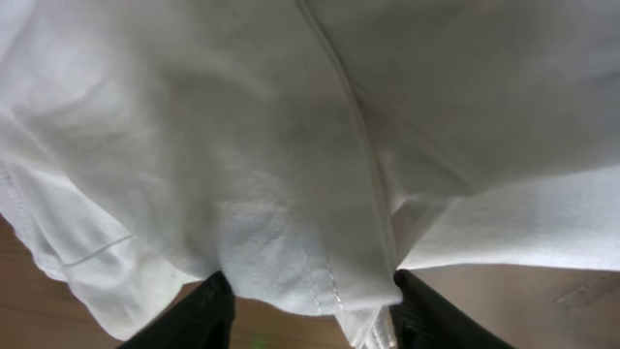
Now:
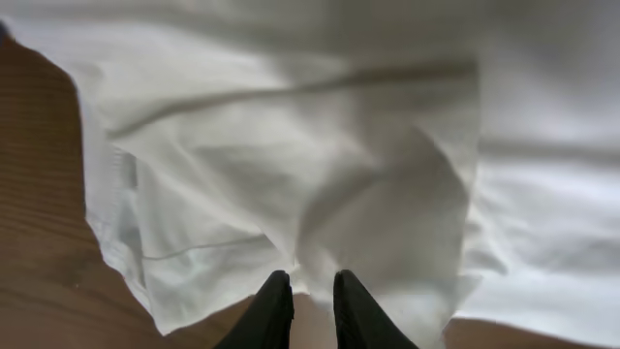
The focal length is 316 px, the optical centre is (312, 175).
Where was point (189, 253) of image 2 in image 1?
[111, 250]
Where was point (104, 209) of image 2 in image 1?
[20, 224]
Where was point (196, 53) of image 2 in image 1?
out of view
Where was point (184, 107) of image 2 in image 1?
out of view
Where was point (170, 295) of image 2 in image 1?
[110, 298]
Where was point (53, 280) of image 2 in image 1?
[63, 298]
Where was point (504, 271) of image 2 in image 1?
[454, 183]
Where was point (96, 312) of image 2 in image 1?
hidden
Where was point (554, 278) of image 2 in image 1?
[544, 173]
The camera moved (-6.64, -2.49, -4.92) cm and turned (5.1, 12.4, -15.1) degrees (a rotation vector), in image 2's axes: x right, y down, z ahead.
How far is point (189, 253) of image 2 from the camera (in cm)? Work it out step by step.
Same point in image 1: (111, 250)
Lens distortion: small
Corrected for the turn = (111, 250) rotated by (-5.1, -12.4, 15.1) degrees = (-29, 220)
Disparity in x = -29 - 189 = -218 px
Pixels from centre = -29 - 312 = -341 px
Depth = (focal length * move right - pixels from centre * move ahead) / disparity = (316 * (-6.64) - (-341) * (-4.92)) / (-218) = (-2098.24 - 1677.72) / (-218) = -3775.96 / (-218) = 17.3 cm
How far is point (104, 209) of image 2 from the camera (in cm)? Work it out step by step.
Same point in image 1: (20, 224)
Lens distortion: small
Corrected for the turn = (20, 224) rotated by (-5.1, -12.4, 15.1) degrees = (-153, 159)
Disparity in x = -153 - 104 = -257 px
Pixels from centre = -153 - 312 = -465 px
Depth = (focal length * move right - pixels from centre * move ahead) / disparity = (316 * (-6.64) - (-465) * (-4.92)) / (-257) = (-2098.24 - 2287.8) / (-257) = -4386.04 / (-257) = 17.1 cm
